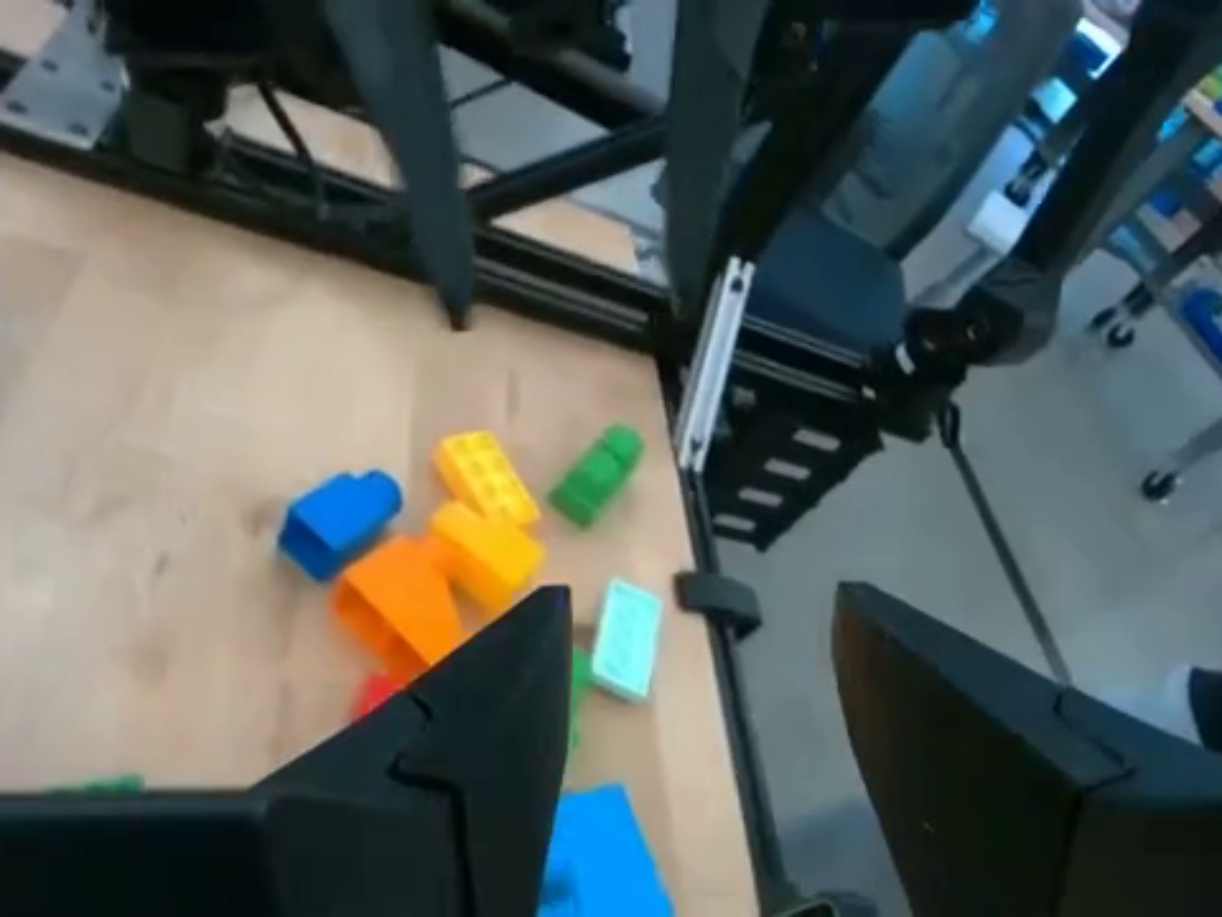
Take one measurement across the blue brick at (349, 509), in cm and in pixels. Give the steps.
Physical size ≈ 6.0 cm
Edges: (290, 560), (387, 477)
Size in pixels = √((387 - 290)² + (560 - 477)²) = 128 px
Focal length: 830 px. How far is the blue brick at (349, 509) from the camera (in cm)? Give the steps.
Distance = focal length × physical size / size in pixels = 830 × 6.0 / 128 = 38.9 cm
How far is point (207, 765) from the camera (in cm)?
32.3
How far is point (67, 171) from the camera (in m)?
0.480
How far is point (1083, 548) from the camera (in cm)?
252.3
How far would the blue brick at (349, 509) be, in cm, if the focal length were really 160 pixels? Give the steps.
Distance = focal length × physical size / size in pixels = 160 × 6.0 / 128 = 7.5 cm
